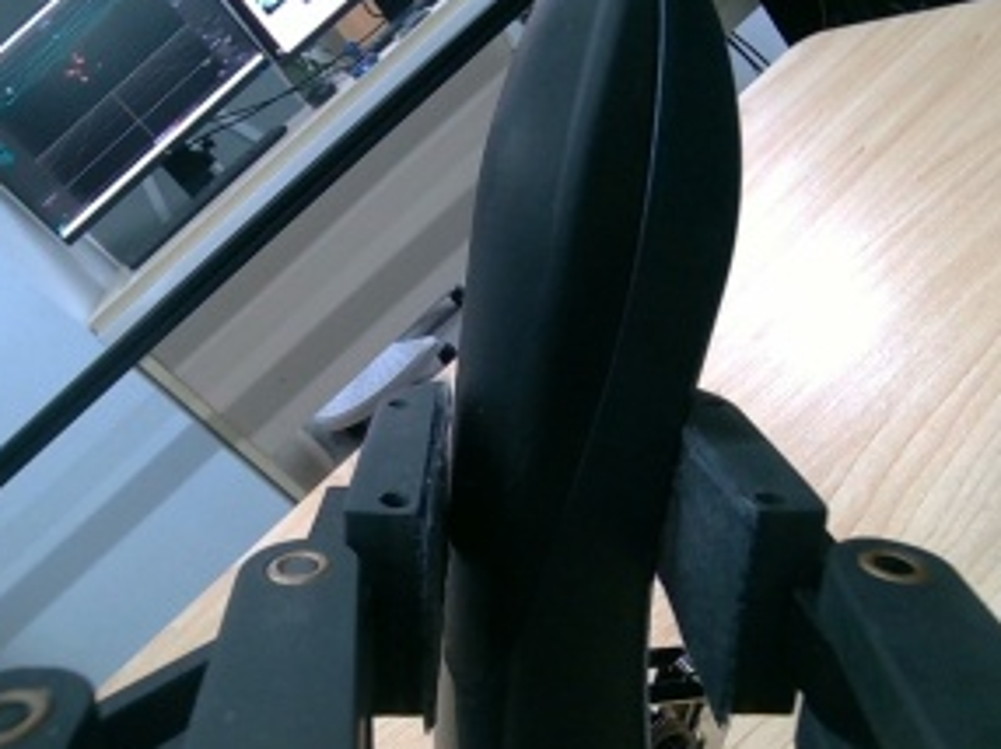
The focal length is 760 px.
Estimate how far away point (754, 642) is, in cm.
7.7
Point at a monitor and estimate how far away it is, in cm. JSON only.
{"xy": [131, 57], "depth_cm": 166.3}
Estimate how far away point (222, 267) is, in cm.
110.7
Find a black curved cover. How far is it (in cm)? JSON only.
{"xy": [610, 176], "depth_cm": 7.7}
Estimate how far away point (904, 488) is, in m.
0.263
